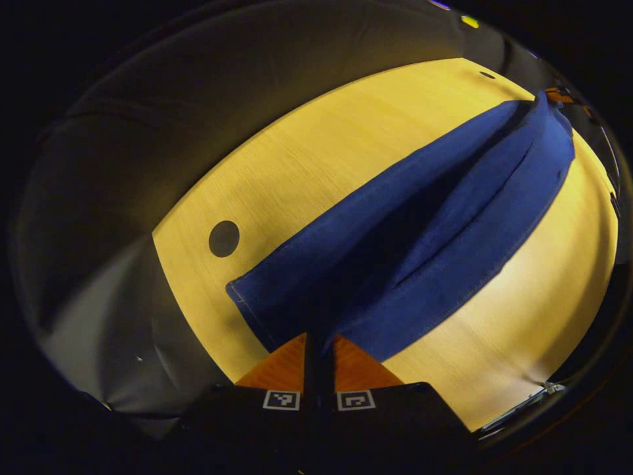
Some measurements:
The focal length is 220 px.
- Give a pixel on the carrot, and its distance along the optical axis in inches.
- Can't see any carrot
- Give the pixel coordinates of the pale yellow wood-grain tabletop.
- [320, 171]
